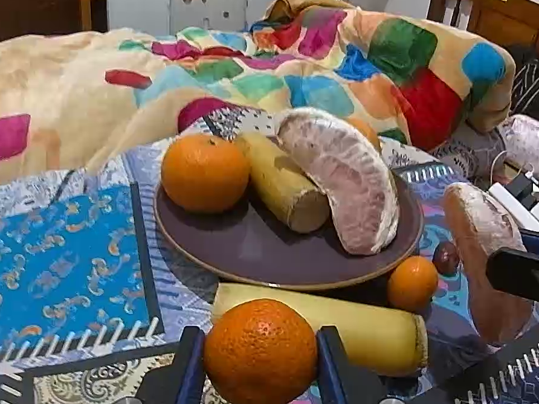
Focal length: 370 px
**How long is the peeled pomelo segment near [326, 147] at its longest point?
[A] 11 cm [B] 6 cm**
A

